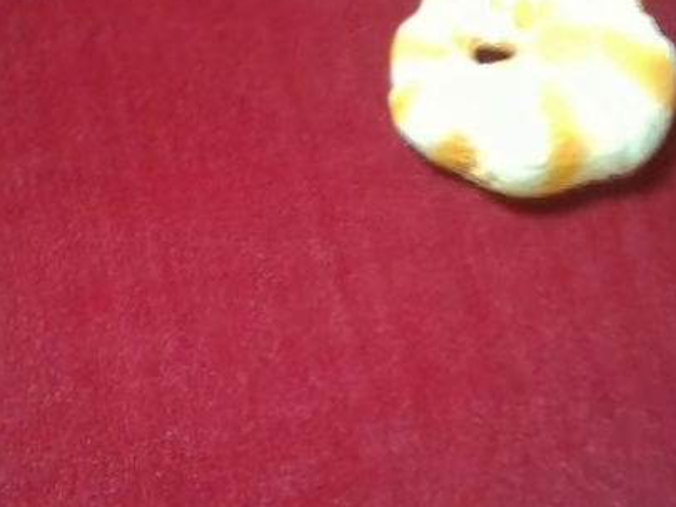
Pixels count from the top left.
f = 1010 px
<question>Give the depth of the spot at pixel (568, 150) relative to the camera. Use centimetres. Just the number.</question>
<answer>37.8</answer>
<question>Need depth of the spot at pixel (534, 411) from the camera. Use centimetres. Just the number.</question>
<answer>37.8</answer>
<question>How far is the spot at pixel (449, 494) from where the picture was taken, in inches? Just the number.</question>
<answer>14.3</answer>
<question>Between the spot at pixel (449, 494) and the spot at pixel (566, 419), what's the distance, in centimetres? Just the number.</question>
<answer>5.2</answer>
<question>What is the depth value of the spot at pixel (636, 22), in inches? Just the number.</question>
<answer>15.1</answer>
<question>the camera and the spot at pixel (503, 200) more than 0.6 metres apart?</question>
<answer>no</answer>
